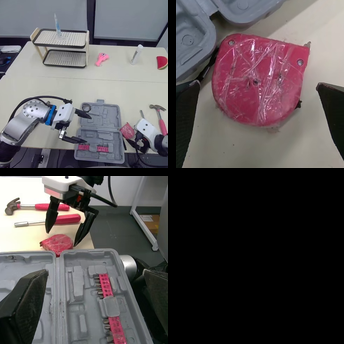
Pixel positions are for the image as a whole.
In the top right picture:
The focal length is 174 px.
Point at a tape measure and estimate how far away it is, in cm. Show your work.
Pixel: (259, 80)
Endpoints: (212, 75), (301, 86)
Apparent span = sqrt((301 - 212)**2 + (86 - 75)**2) = 90 px
True span ~ 5.7 cm
Depth = focal length * true span / apparent span = 174 * 5.7 / 90 = 11.0 cm
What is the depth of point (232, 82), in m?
0.107
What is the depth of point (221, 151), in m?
0.117
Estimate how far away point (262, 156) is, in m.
0.118
